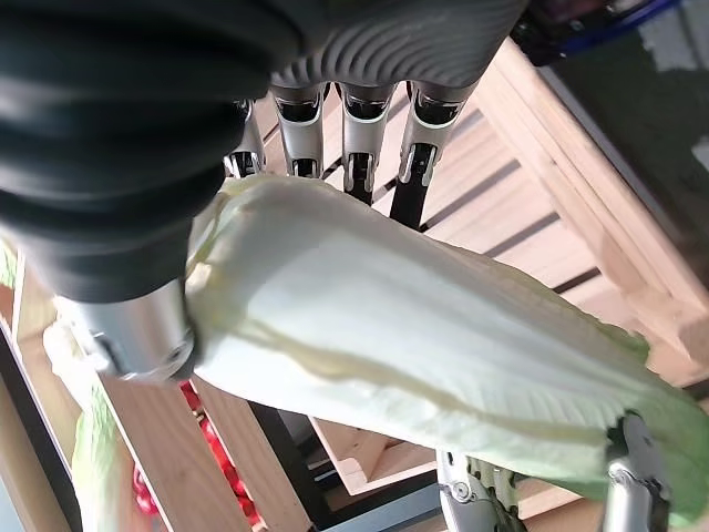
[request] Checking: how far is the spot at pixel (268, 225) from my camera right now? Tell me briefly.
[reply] It's roughly 3.7 inches from the lens.
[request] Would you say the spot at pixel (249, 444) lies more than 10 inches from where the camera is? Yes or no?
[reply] yes
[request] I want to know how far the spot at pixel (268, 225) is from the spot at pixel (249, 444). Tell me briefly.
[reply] roughly 15.2 inches
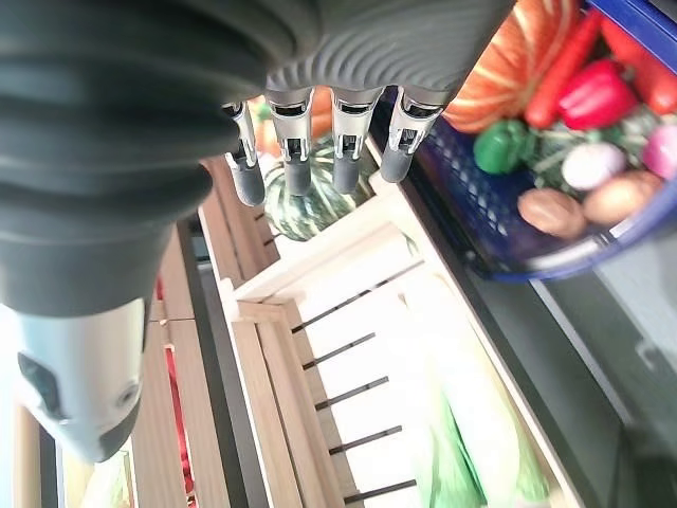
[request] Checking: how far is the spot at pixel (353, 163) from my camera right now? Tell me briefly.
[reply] It's roughly 6.9 inches from the lens.
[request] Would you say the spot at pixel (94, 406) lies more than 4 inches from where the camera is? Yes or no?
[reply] no
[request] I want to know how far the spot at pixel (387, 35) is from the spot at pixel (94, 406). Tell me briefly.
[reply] roughly 3.7 inches
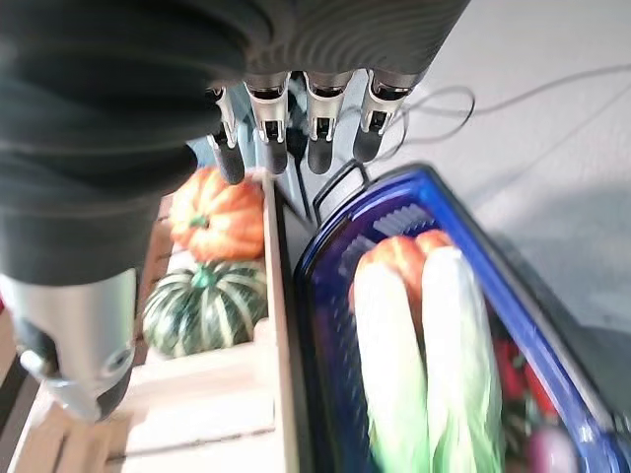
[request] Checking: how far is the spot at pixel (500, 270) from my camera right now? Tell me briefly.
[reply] It's roughly 14.1 inches from the lens.
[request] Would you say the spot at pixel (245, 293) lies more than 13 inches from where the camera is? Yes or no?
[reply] yes
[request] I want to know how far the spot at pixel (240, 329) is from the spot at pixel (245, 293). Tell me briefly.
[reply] roughly 2.7 inches
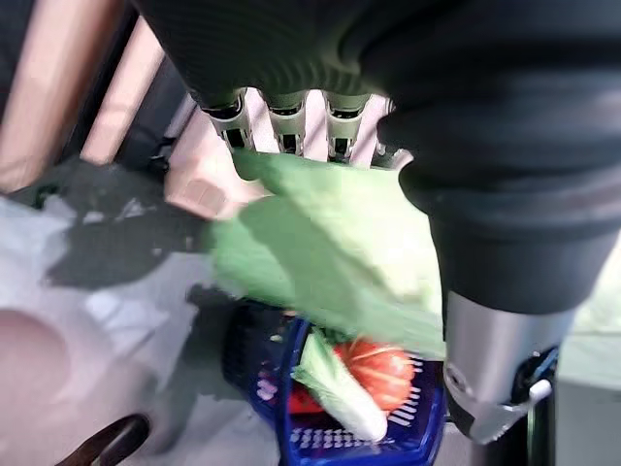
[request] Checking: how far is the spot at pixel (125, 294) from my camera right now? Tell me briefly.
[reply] It's roughly 24.6 inches from the lens.
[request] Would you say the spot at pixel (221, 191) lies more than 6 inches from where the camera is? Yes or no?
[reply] yes
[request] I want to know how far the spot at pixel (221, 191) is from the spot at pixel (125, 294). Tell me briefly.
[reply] roughly 19.0 inches
